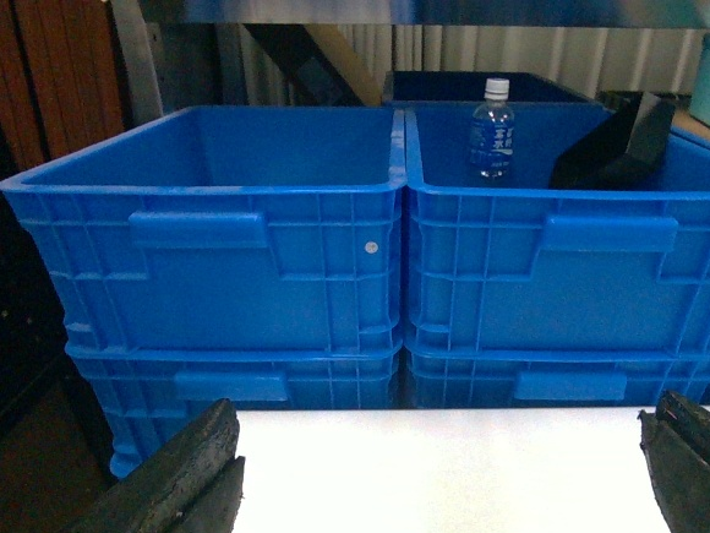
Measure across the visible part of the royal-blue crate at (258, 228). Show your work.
Real size ≈ 29.7 cm
Edge pixels: (24, 226), (397, 230)
Size in the image = sqrt((397 - 24)^2 + (230 - 226)^2) = 373 px
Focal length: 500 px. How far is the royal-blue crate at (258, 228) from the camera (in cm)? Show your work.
Distance = focal length * real size / size in the image = 500 * 29.7 / 373 = 39.8 cm
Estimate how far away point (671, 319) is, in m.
0.44
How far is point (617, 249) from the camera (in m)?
0.39
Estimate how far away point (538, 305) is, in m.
0.43
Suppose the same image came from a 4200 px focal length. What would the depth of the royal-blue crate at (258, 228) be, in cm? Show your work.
Distance = focal length * real size / size in the image = 4200 * 29.7 / 373 = 334.4 cm
